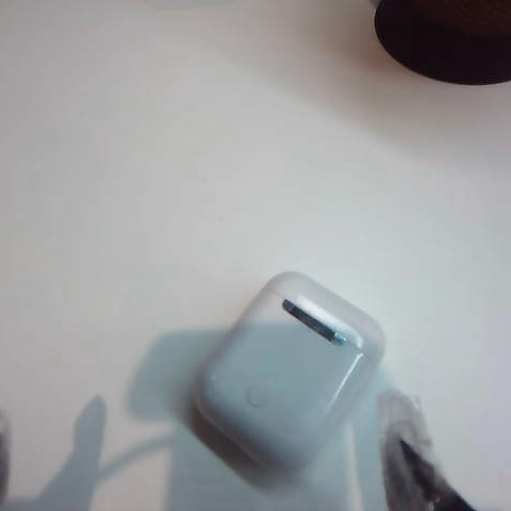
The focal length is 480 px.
(1) The case at pixel (291, 367) — how far ahead of the fingertips along the approach axis? Answer in millimetres. Tell me briefly.
Solution: 40 millimetres more.
(2) Is the case at pixel (291, 367) right of the gripper or left of it? Tell me briefly.
Solution: Right for the case at pixel (291, 367).
